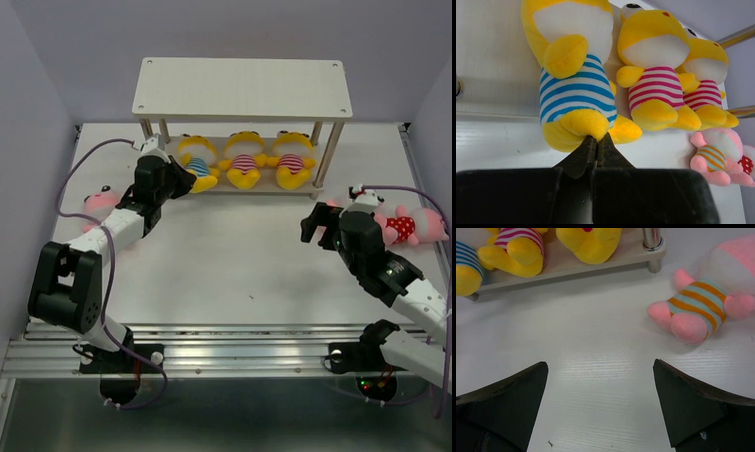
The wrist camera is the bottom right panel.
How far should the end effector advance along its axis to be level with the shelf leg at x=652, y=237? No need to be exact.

around 20 centimetres

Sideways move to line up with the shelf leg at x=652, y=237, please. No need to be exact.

right by 7 centimetres

